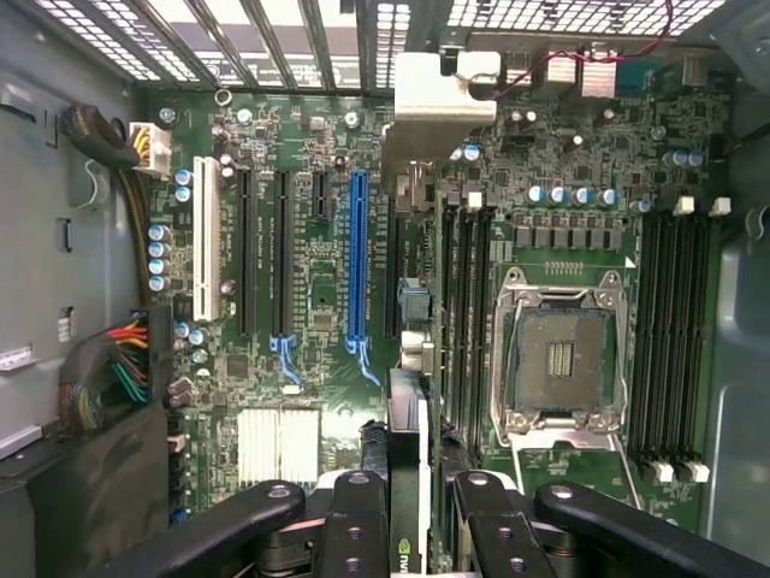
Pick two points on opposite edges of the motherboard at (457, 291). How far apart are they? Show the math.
Physical size ≈ 27.2 cm
Endpoints: (155, 299), (639, 287)
Size in the image = √((639 − 155)² + (299 − 287)²) = 484 px
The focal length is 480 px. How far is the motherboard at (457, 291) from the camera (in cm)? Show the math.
Depth = focal length × physical size ÷ size in the image = 480 × 27.2 ÷ 484 = 27.0 cm
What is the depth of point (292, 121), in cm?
25.7
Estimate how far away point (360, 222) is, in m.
0.26
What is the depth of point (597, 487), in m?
0.28
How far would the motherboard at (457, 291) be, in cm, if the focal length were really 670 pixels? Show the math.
Depth = focal length × physical size ÷ size in the image = 670 × 27.2 ÷ 484 = 37.7 cm
